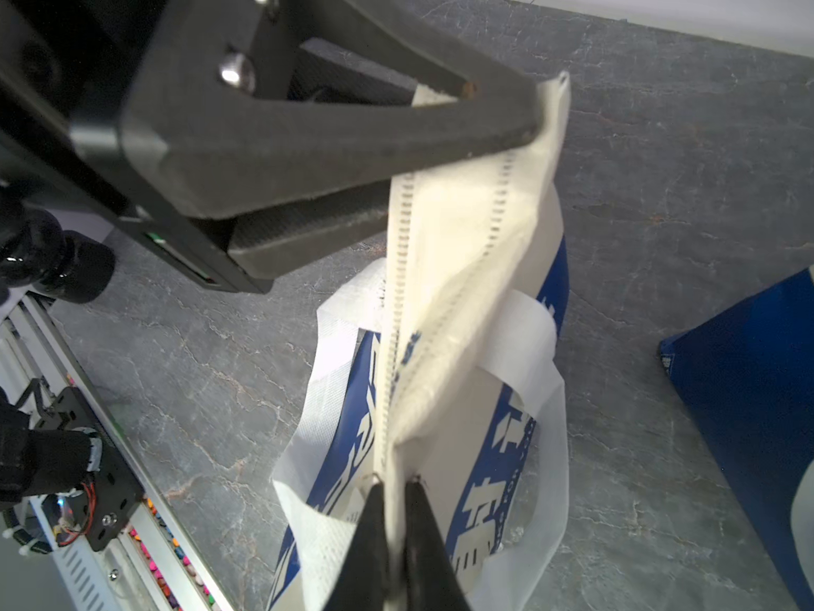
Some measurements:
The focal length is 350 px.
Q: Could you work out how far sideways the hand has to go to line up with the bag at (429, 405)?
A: 0.3 in right
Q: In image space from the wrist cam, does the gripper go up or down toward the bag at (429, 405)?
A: up
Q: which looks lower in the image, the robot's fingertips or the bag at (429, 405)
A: the robot's fingertips
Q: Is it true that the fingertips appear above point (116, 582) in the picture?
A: yes
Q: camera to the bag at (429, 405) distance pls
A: 3.2 in
